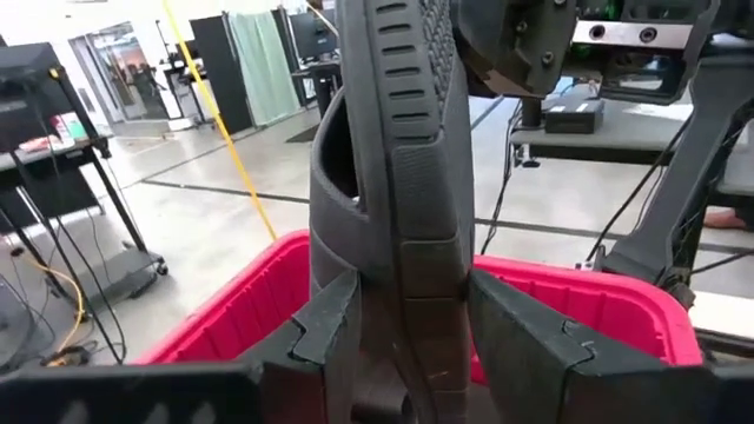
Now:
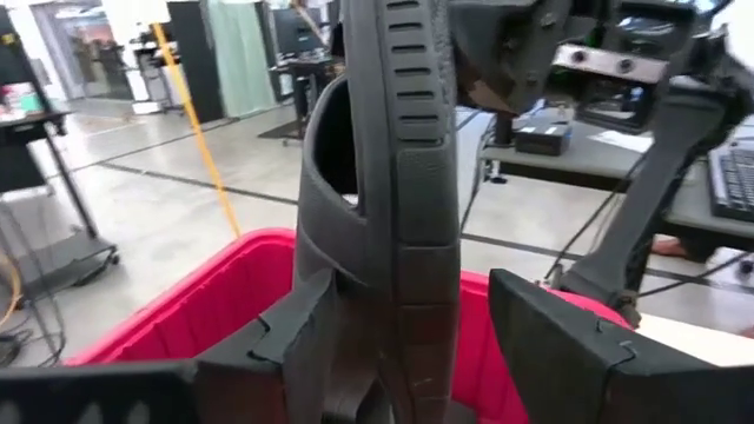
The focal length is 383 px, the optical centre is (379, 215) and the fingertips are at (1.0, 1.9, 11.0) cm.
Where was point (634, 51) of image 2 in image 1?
[659, 17]
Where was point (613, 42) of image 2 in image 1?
[635, 11]
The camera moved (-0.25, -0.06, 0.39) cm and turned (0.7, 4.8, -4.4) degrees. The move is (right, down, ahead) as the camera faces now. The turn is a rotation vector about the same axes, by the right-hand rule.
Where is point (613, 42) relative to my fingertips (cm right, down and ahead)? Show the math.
Match in image 1: (635, 11)
Lens distortion: small, but there's too little parallax to triangulate reliably
Depth ~ 18.3 cm
Right of the camera ~ 11.3 cm
Down from the camera ~ -8.4 cm
From the fingertips = (right, down, depth) - fingertips = (11.3, -8.4, 18.3) - (1.0, 1.9, 11.0) = (10.3, -10.3, 7.3) cm
Would the fingertips close on that exact spot? no
